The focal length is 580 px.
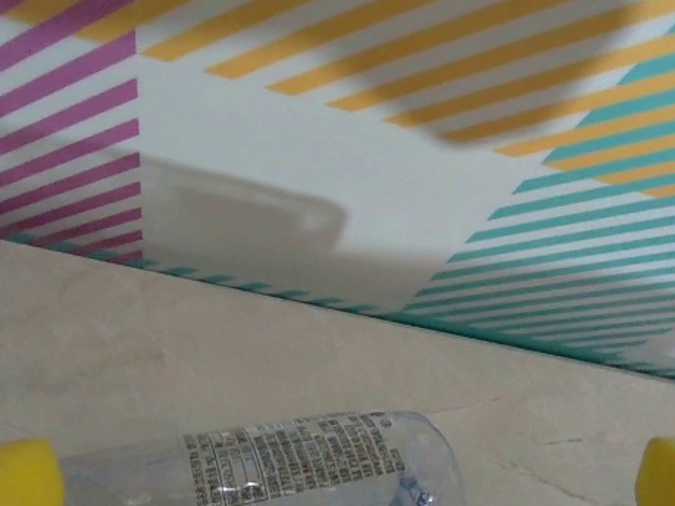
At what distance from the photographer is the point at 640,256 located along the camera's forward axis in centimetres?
15.4

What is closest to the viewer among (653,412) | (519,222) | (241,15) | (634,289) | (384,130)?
(241,15)

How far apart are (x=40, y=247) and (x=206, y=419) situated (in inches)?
3.10

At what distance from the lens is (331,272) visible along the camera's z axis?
7.08 inches

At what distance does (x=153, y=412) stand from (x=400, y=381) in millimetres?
73

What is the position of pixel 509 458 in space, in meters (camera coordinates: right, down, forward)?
(0.053, 0.063, 0.177)

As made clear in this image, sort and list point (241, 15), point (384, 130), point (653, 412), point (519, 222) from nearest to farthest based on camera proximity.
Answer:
point (241, 15) < point (384, 130) < point (519, 222) < point (653, 412)

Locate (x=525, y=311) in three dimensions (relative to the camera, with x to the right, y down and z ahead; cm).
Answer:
(6.2, 1.9, 19.0)

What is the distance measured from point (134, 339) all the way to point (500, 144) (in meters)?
0.11

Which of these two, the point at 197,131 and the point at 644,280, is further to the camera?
the point at 644,280

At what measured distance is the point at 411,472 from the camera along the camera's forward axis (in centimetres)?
12.3

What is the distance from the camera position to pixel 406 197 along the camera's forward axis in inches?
5.59

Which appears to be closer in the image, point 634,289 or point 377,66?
point 377,66

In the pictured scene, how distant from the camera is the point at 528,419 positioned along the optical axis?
0.604 feet

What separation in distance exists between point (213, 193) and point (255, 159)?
0.02 meters

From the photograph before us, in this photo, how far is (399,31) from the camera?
10.0cm

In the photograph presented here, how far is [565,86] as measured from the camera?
0.350ft

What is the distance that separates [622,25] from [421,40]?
3.3 cm

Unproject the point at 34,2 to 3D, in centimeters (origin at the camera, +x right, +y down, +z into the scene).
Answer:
(-5.4, -4.5, 10.2)

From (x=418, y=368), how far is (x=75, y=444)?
3.92 inches

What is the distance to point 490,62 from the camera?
104 millimetres

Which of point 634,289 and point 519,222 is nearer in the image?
point 519,222

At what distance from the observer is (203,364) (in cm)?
16.5
